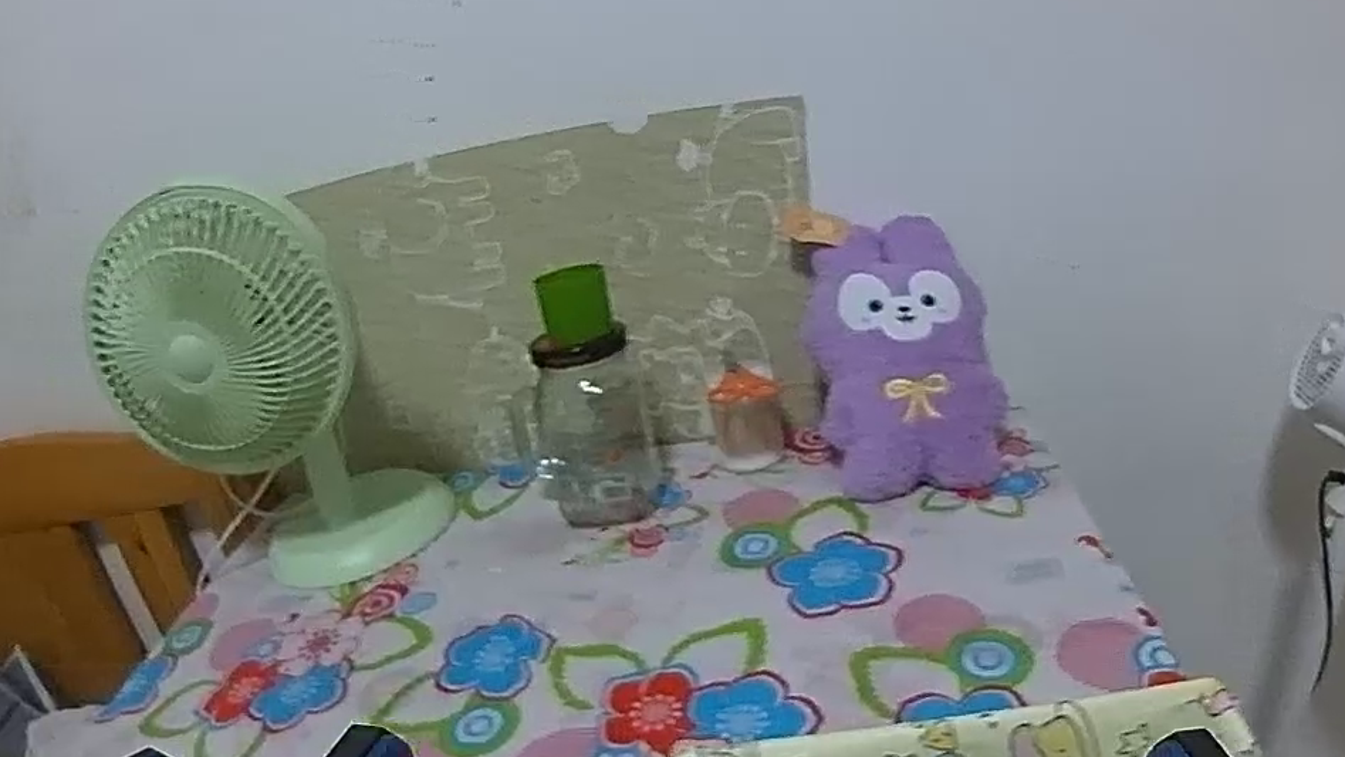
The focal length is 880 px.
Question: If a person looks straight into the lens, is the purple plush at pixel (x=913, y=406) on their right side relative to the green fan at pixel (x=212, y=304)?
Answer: no

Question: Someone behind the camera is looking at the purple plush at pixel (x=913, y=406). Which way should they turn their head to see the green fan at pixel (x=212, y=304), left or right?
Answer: left

